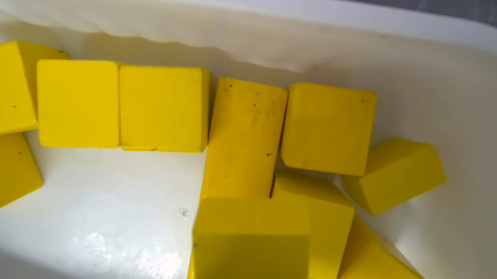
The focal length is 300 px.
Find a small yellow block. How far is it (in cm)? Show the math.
Position in the image: (329, 119)
Opposite edges: (285, 123), (370, 135)
Size in pixels = √((370 - 285)² + (135 - 123)²) = 86 px
Real size ≈ 3.2 cm
Distance = focal length × real size / size in pixels = 300 × 3.2 / 86 = 11.2 cm
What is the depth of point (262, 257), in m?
0.071
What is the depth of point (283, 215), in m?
0.076
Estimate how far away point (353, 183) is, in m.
0.119
